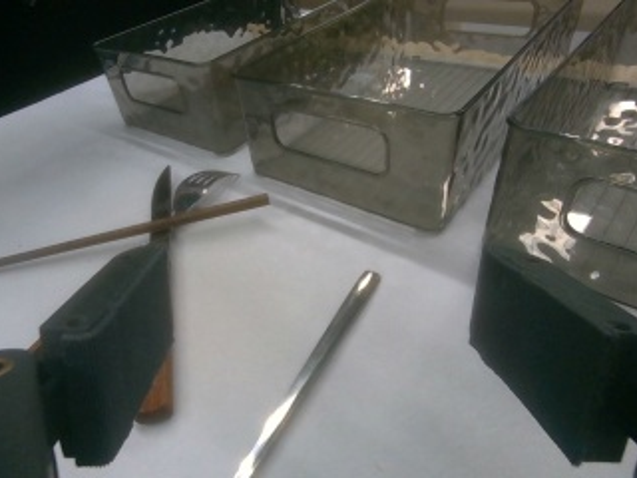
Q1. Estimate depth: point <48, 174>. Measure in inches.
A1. 13.9 inches

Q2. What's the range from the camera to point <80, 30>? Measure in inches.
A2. 23.4 inches

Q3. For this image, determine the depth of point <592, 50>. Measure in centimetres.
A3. 28.4 centimetres

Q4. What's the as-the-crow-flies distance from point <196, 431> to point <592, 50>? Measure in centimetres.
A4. 31.7 centimetres

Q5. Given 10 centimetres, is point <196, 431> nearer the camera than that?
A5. no

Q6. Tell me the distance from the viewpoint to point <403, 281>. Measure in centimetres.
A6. 23.7 centimetres

